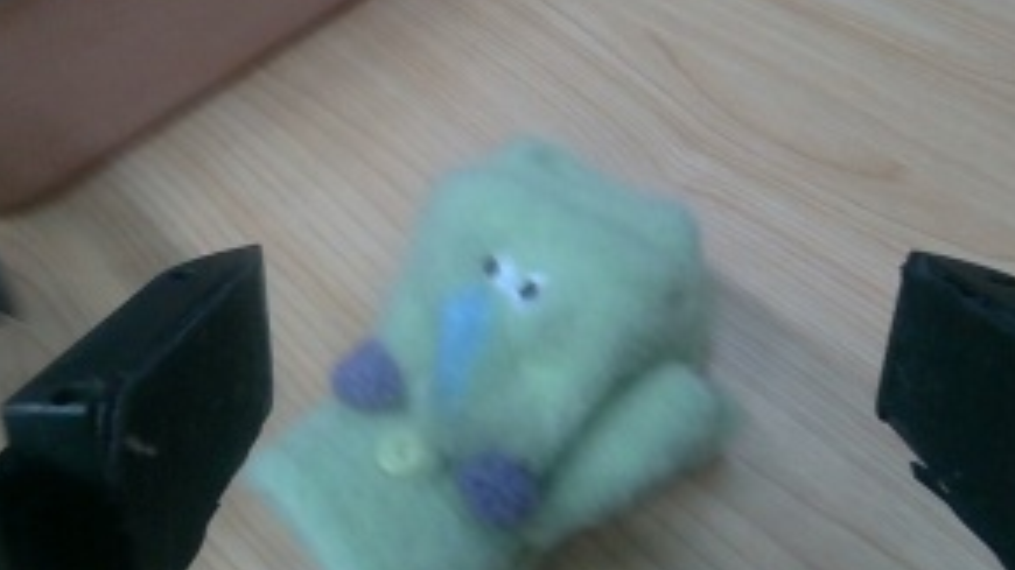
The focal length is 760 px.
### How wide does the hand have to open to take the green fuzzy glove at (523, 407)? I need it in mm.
About 73 millimeters, judging by the image.

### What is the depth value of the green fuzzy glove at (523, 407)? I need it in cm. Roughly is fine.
Roughly 16 centimeters from the viewpoint.

